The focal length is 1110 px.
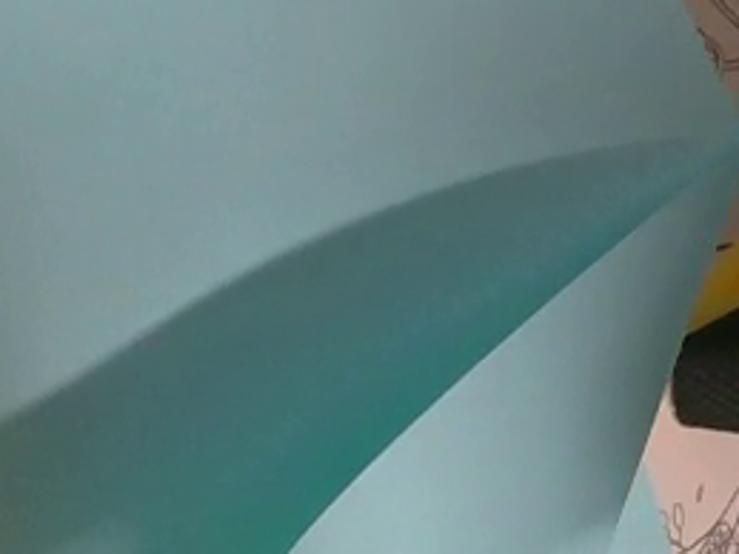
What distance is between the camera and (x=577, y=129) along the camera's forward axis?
16.7 cm

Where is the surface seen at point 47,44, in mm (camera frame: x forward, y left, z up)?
(113, 34, 24)

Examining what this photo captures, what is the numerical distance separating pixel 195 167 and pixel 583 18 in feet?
0.232

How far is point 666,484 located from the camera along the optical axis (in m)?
0.191

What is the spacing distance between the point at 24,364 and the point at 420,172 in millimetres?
59

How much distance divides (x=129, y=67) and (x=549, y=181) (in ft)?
0.223

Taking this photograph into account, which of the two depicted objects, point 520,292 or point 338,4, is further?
point 520,292

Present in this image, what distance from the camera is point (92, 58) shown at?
11.6cm

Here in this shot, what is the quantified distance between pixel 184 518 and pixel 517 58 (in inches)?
3.09

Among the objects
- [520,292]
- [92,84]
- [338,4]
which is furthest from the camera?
[520,292]

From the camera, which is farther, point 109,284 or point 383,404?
point 383,404

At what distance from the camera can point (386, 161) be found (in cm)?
14.4

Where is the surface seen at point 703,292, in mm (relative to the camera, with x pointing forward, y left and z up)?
(168, -48, -2)

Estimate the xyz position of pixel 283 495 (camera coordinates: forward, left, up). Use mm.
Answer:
(134, 11, -26)

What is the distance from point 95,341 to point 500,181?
6.4 cm

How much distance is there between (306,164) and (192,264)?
0.066ft

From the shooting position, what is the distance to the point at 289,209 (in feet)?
0.439

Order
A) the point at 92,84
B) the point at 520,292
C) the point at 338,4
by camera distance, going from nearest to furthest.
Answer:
the point at 92,84 < the point at 338,4 < the point at 520,292

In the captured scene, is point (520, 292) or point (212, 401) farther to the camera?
point (520, 292)

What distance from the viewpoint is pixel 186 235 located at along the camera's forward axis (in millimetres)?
125

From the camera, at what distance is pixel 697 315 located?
0.540 feet

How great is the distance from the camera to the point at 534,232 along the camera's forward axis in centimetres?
16.1

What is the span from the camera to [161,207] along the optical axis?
122 mm
